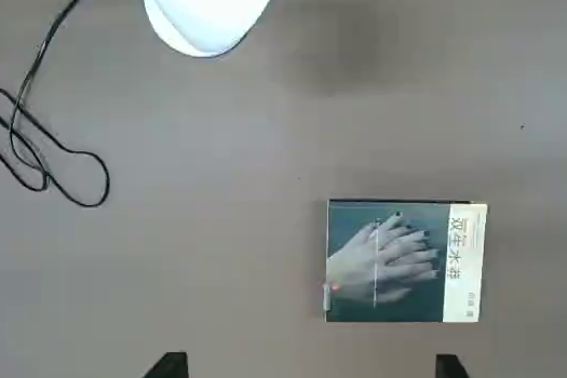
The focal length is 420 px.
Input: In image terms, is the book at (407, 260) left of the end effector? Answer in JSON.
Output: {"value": false}
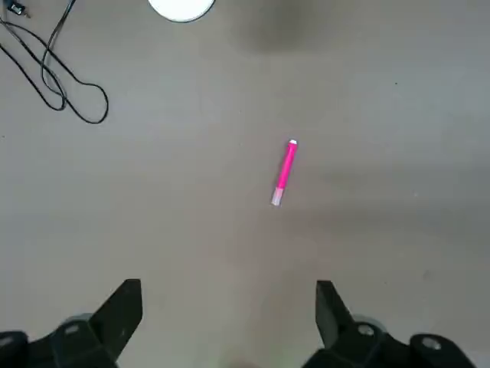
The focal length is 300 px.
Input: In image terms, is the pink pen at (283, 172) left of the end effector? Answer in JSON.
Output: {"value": false}
